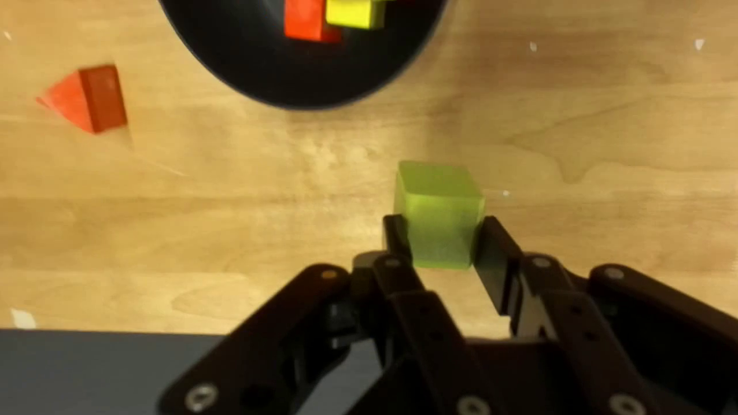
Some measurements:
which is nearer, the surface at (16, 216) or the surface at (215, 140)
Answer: the surface at (215, 140)
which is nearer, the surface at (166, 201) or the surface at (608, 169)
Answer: the surface at (608, 169)
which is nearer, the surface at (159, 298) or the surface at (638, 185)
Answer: the surface at (638, 185)
